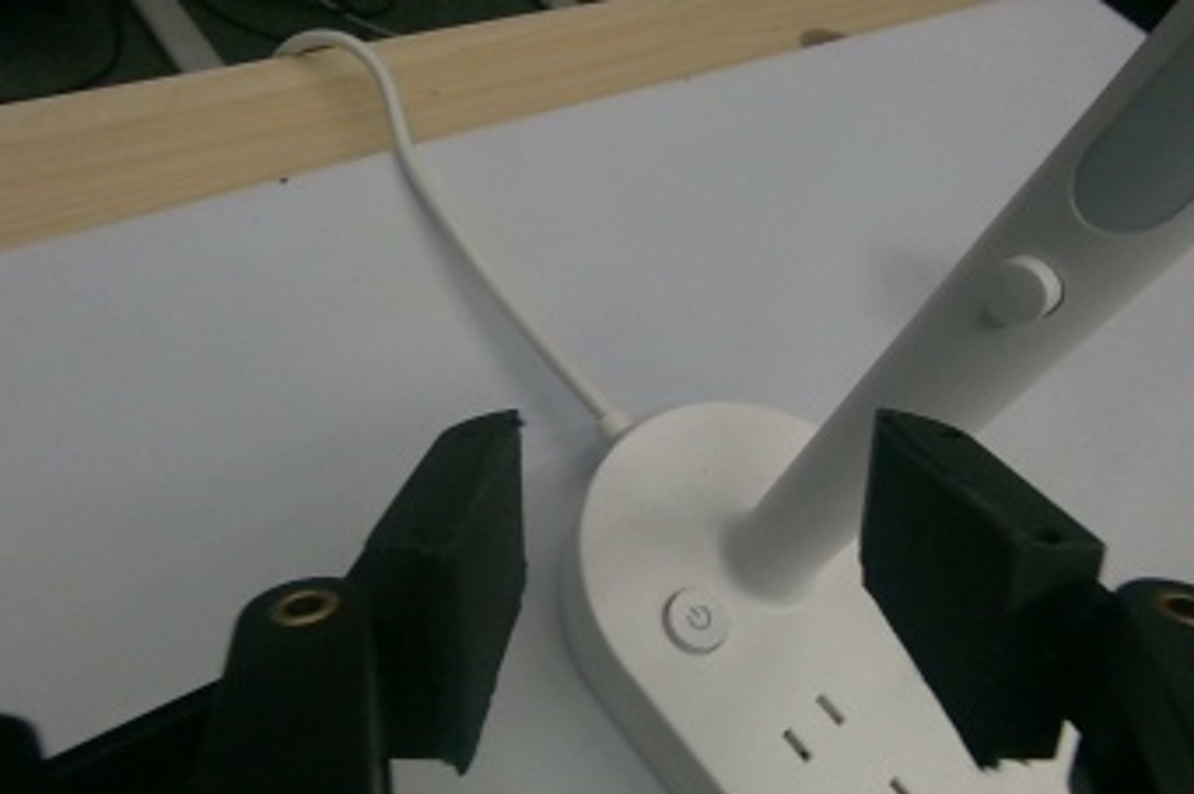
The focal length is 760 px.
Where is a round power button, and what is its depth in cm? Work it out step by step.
Position in the image: (695, 620)
Opposite edges: (696, 589), (696, 652)
Size in the image = 652 − 589 = 63 px
Physical size ≈ 1.5 cm
Distance from the camera = focal length × physical size / size in the image = 760 × 1.5 / 63 = 18.1 cm
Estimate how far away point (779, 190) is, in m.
0.333
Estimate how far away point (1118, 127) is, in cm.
9.1
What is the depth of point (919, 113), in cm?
39.4
